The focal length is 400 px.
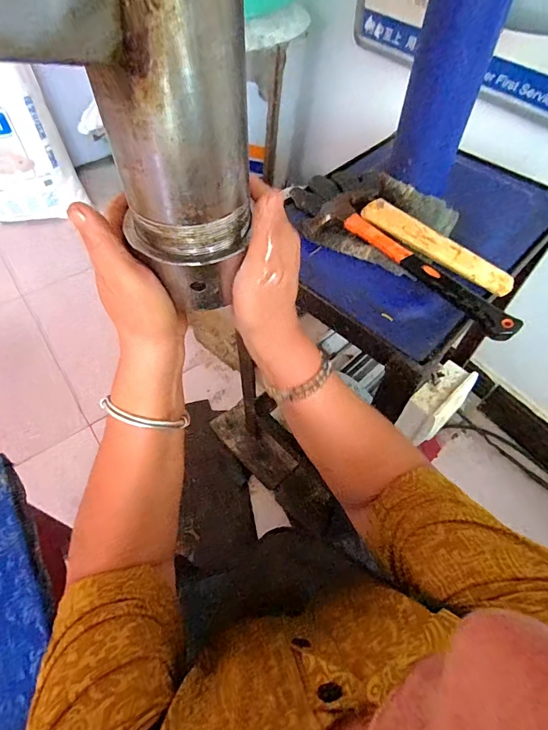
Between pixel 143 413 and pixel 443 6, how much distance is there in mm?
461

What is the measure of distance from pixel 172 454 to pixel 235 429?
71.8cm

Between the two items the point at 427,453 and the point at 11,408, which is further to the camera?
the point at 11,408

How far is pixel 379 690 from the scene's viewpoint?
0.201 meters

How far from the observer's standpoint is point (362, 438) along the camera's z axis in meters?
0.369

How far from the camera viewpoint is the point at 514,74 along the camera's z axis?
64.0 cm

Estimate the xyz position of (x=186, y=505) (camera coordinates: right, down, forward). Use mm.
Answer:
(-213, 343, 986)

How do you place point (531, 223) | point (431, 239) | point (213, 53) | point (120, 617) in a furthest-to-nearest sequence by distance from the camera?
point (531, 223)
point (431, 239)
point (120, 617)
point (213, 53)

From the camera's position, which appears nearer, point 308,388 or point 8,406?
point 308,388

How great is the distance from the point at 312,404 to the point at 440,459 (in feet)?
2.638

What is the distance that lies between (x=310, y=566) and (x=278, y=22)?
1120 mm

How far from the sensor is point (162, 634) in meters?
0.294

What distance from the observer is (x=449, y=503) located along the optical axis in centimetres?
33.1

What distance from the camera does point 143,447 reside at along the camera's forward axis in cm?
31.9

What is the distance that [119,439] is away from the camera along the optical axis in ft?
1.041

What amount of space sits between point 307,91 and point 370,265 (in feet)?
2.523

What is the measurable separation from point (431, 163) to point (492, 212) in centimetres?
15.0

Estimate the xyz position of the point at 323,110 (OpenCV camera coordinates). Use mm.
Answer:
(127, -655, 1016)

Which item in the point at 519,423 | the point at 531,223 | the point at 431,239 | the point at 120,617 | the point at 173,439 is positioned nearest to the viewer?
the point at 120,617

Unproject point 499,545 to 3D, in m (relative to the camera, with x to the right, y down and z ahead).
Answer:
(0.155, 0.123, 0.277)

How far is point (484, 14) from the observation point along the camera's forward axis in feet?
1.179

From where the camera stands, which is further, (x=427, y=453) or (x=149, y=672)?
(x=427, y=453)

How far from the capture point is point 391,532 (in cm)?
34.1
